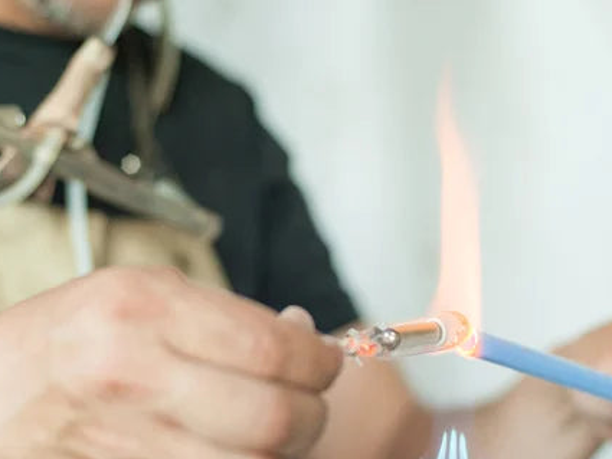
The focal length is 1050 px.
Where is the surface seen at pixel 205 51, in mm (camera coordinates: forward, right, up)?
(1006, -97, 171)

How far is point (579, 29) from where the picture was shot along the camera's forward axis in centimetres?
91

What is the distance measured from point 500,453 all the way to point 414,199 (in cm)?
26

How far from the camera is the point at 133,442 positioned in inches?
18.0

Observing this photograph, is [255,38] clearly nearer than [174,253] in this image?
No

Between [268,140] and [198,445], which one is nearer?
[198,445]

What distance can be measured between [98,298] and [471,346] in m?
0.18

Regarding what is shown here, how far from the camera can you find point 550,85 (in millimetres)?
914

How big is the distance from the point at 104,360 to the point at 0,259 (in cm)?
32

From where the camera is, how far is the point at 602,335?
705 millimetres

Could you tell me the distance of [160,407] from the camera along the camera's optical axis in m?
0.45

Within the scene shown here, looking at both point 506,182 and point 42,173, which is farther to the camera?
point 506,182

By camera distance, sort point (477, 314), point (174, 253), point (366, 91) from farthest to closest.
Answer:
1. point (366, 91)
2. point (174, 253)
3. point (477, 314)

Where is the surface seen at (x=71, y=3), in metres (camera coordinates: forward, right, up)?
(0.77, -0.17, 0.16)

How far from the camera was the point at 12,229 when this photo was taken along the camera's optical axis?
74 centimetres

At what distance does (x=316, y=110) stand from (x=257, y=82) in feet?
0.22

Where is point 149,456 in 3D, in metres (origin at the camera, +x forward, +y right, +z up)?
(0.46, -0.07, -0.10)

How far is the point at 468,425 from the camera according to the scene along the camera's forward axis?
0.86 meters

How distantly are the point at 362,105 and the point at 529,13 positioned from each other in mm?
167

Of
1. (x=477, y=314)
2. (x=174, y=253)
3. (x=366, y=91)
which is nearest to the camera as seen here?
(x=477, y=314)

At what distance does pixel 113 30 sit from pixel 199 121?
0.22 meters

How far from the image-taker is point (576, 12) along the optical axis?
91 cm

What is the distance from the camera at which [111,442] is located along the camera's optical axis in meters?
0.46
